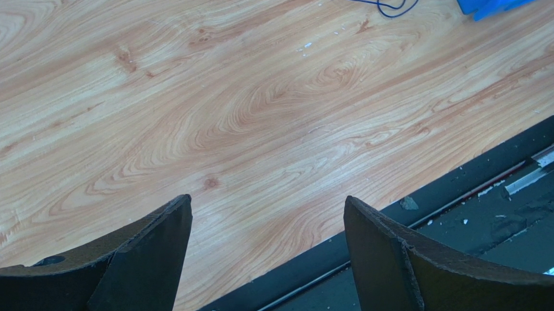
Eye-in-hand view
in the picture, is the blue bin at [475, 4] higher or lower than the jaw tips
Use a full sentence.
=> In the picture, the blue bin at [475, 4] appears higher than the jaw tips.
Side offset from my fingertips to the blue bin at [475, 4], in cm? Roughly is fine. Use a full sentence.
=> The left-right offset of the blue bin with respect to the end effector is 24 centimeters right.
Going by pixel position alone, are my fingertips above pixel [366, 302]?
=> Yes.
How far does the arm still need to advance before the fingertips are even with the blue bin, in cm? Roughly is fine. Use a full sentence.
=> Measured along the approach axis, the fingertips are short of the blue bin by 30 centimeters.
